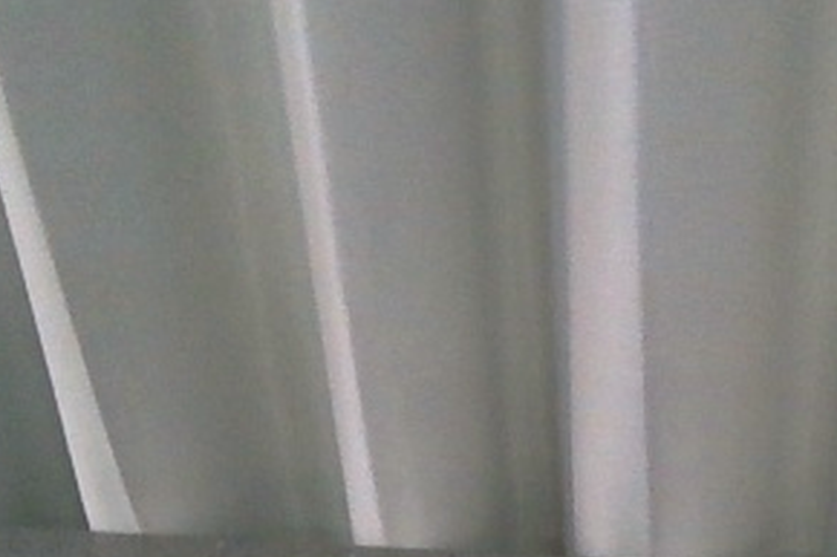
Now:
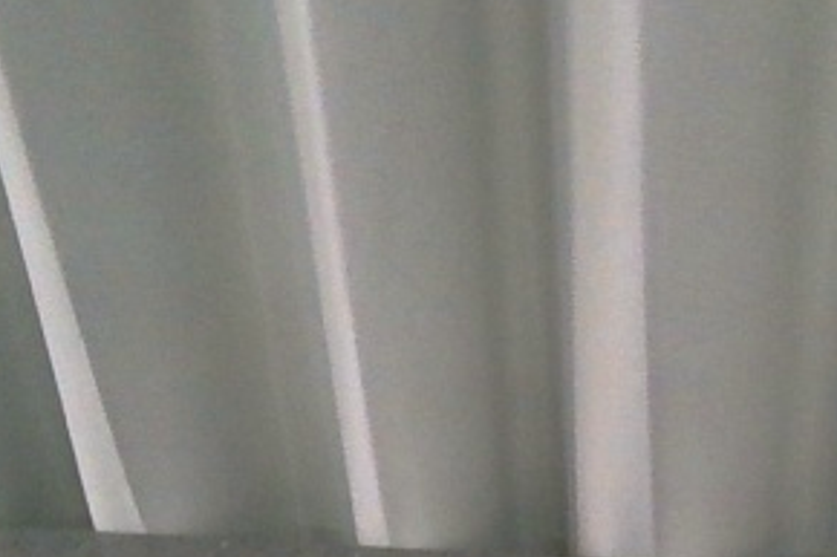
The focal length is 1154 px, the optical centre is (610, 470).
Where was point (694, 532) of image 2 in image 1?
[690, 532]
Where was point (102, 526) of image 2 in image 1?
[97, 526]
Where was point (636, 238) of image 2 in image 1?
[631, 236]
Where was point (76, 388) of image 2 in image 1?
[71, 388]
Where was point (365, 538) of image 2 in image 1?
[360, 538]
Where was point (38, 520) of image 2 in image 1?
[34, 521]
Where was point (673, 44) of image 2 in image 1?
[669, 42]
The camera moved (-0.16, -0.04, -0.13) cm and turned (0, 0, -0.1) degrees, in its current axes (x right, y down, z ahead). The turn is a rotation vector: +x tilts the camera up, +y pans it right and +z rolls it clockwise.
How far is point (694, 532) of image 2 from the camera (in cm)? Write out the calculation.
In image 1: (690, 532)
Lens distortion: small
Corrected for the turn = (690, 532) rotated by (0, 0, 0.1) degrees = (690, 532)
Shift in x = 690 − 694 = -4 px, too small to triangulate
Depth by eye ≈ 65.4 cm
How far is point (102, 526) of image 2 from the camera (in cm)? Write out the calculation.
In image 1: (97, 526)
Lens distortion: small
Corrected for the turn = (97, 526) rotated by (0, 0, 0.1) degrees = (97, 525)
Shift in x = 97 − 102 = -5 px, too small to triangulate
Depth by eye ≈ 69.1 cm
